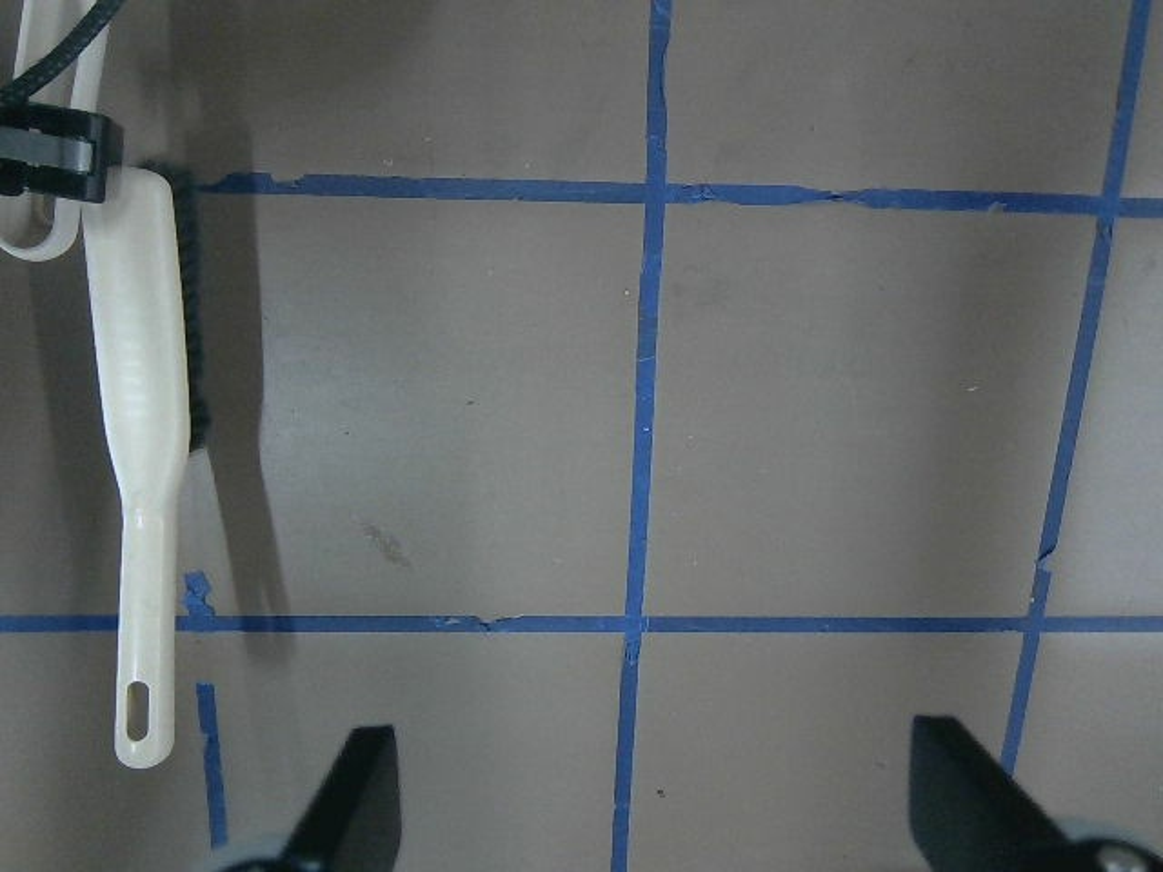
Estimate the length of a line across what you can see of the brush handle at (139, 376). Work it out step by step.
Real size: about 26.6 cm
Edges: (127, 169), (163, 758)
Size in pixels = sqrt((163 - 127)^2 + (758 - 169)^2) = 590 px
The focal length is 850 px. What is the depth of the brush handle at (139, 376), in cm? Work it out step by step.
Depth = focal length * real size / size in pixels = 850 * 26.6 / 590 = 38.3 cm
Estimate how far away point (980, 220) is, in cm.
43.6
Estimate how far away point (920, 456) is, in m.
0.469
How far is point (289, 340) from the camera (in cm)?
43.7
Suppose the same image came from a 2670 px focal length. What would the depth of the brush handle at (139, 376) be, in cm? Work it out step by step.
Depth = focal length * real size / size in pixels = 2670 * 26.6 / 590 = 120.4 cm
